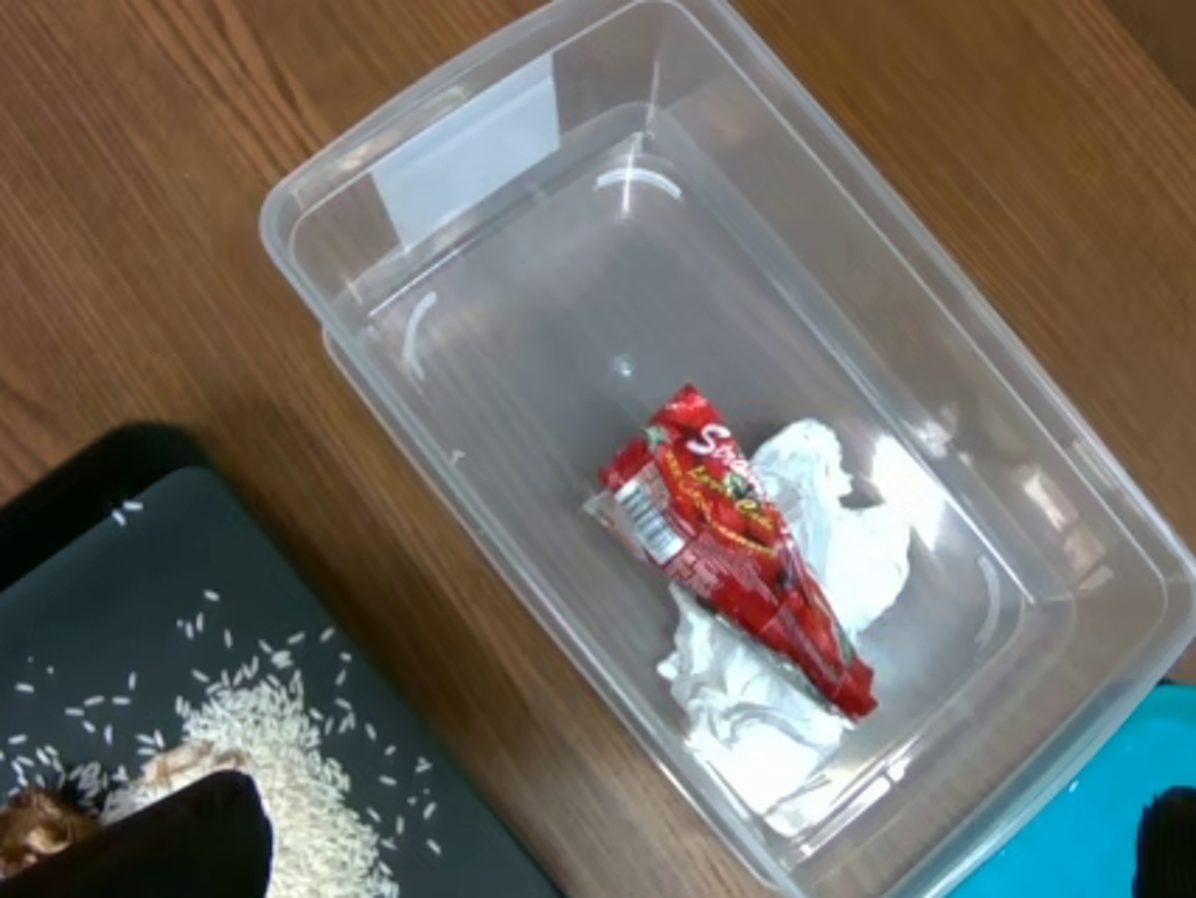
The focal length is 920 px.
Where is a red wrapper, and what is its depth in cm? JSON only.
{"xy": [689, 512], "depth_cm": 33.7}
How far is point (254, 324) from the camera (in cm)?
39.1
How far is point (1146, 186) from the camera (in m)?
0.470
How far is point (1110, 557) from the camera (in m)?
0.352
